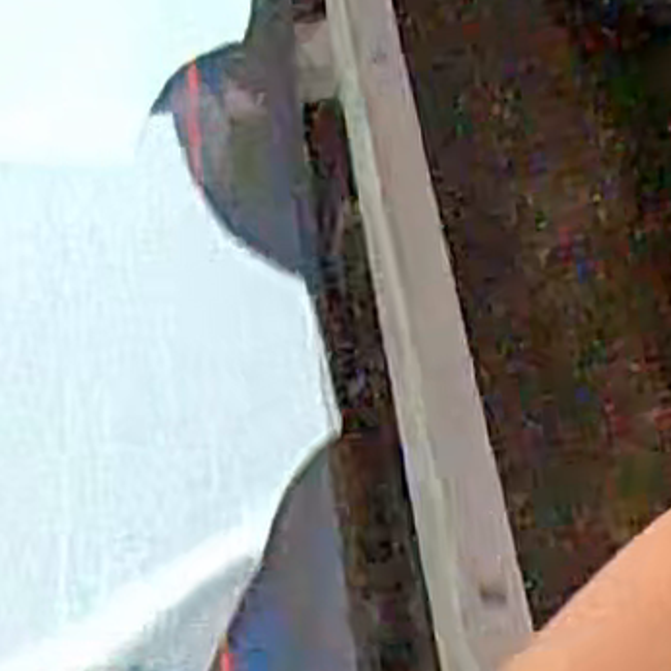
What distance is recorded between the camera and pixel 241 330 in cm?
66.8

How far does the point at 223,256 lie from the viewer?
2.295ft

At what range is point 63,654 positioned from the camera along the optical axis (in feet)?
1.777

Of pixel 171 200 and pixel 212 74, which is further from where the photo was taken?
pixel 212 74

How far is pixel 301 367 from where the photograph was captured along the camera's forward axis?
658mm

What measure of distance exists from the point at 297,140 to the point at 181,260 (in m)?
0.121

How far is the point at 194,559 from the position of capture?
58.0 cm

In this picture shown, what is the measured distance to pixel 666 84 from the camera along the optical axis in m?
1.251

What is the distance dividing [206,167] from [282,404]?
0.515 feet

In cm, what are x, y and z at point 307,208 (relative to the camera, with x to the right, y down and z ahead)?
(-1.4, -6.5, 73.2)

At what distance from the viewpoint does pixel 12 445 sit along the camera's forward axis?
620 millimetres

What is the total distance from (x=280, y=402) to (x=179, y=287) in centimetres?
8.1

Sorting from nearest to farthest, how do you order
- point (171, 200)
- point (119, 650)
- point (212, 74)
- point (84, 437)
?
point (119, 650) → point (84, 437) → point (171, 200) → point (212, 74)

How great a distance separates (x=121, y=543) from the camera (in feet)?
1.895

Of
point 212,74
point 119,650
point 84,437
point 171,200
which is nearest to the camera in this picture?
point 119,650

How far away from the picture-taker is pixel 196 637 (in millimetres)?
559

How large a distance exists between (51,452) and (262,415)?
9.4 cm

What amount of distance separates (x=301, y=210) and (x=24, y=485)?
0.213 m

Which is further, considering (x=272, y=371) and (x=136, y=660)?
(x=272, y=371)

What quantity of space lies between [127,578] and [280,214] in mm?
226

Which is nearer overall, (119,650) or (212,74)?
(119,650)

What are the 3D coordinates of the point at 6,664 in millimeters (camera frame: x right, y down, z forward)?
(-122, 121, 537)

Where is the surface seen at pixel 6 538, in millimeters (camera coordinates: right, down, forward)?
(-132, 81, 578)
